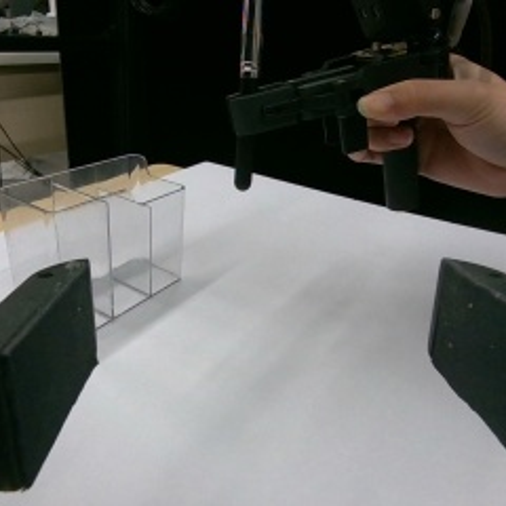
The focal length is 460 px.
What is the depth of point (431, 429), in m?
0.275
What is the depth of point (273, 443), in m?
0.256
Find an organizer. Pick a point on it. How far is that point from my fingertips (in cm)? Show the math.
Where the fingertips would meet: at (266, 283), depth: about 11.4 cm
Organizer: at (98, 211), depth: about 29.6 cm
Ahead = object depth - fingertip depth = 29.6 - 11.4 = 18.2 cm
Right of the fingertips: about -9.4 cm
Down from the fingertips: about -3.4 cm
Total distance = sqrt(ahead^2 + right^2 + down^2) = sqrt(18.2^2 + (-9.4)^2 + (-3.4)^2) = 20.8 cm
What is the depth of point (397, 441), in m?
0.264
